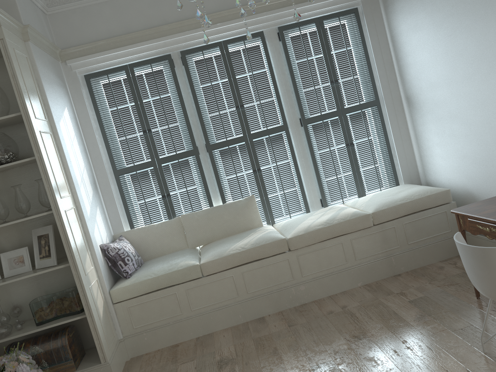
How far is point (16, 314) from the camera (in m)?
3.381
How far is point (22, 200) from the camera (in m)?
3.218
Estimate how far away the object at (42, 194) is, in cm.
329.0
